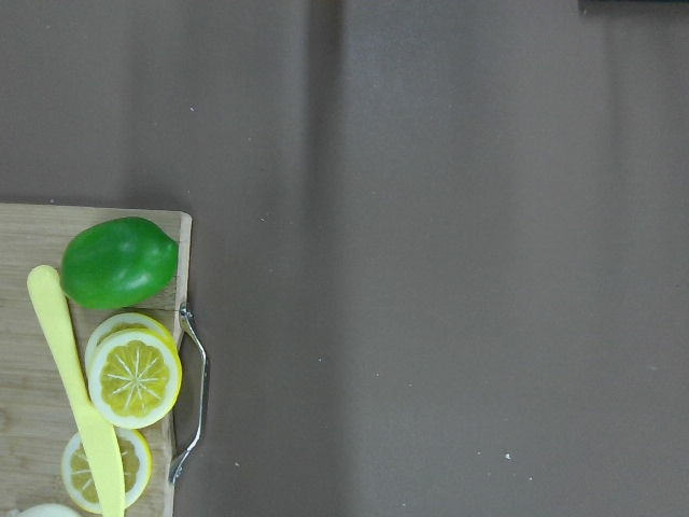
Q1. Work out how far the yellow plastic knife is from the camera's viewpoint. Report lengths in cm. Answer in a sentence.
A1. The depth is 31.0cm.

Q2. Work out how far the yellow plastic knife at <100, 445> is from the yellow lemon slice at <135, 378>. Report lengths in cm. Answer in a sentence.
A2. The distance is about 5.0cm.

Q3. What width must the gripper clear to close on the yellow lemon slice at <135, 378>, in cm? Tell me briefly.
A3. Looks like 5.8cm.

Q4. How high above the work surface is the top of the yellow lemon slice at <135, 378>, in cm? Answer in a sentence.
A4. It reaches 3.3cm.

